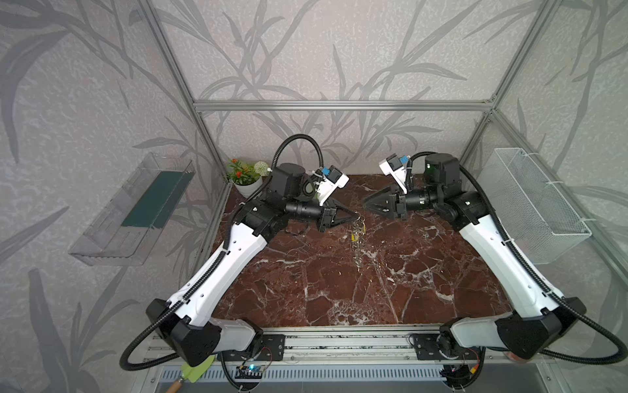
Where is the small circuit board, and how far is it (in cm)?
(254, 371), 72.7 cm
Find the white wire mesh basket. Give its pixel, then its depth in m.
(543, 223), 0.622 m
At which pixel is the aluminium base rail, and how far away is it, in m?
(359, 352), 0.744 m
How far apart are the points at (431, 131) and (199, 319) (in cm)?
107.9
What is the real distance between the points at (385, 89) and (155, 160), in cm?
85.0
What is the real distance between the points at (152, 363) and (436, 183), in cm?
64.7
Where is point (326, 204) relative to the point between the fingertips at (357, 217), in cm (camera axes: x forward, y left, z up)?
-5.7, 7.6, 3.6
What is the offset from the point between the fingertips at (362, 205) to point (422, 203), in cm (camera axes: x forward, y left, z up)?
-4.5, -13.2, 0.5
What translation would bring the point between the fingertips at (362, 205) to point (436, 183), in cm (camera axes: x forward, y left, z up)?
-7.2, -15.3, 5.1
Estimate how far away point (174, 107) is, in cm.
87.6
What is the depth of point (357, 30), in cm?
78.5
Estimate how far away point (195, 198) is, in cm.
101.4
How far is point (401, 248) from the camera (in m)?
0.976
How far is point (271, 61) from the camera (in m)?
0.853
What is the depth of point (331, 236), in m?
1.008
